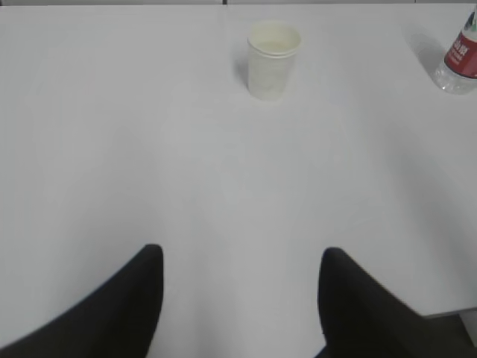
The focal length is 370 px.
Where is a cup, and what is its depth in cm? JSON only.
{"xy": [273, 41], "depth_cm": 50.4}
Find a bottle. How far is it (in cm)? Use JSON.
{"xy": [456, 72], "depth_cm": 53.5}
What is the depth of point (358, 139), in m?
0.49
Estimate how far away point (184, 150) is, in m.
0.46
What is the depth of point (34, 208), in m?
0.39
